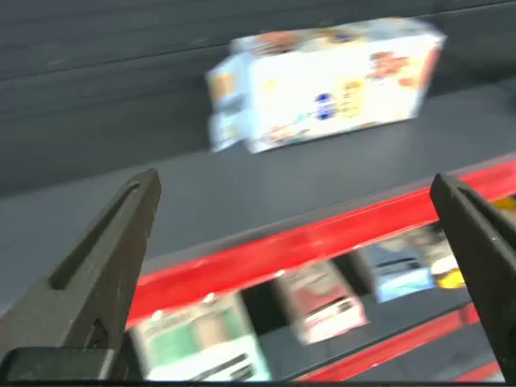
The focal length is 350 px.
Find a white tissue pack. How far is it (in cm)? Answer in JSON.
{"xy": [326, 80], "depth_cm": 34.2}
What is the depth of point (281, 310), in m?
0.675
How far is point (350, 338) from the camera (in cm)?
63.5
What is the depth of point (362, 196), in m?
0.330
